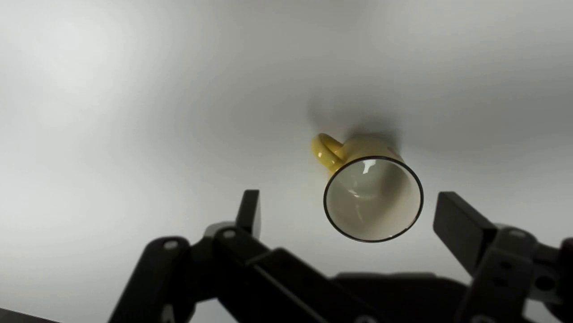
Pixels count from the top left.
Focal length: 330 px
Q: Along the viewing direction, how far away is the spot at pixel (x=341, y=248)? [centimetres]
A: 45.5 cm.
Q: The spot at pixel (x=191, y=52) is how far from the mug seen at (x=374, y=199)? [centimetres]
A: 27.7 cm.
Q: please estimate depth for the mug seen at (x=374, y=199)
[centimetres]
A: 40.4 cm.
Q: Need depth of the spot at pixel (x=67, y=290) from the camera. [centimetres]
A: 56.0 cm.
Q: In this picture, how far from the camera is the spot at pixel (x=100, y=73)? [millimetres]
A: 394 mm.
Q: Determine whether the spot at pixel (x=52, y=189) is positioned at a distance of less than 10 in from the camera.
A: No.
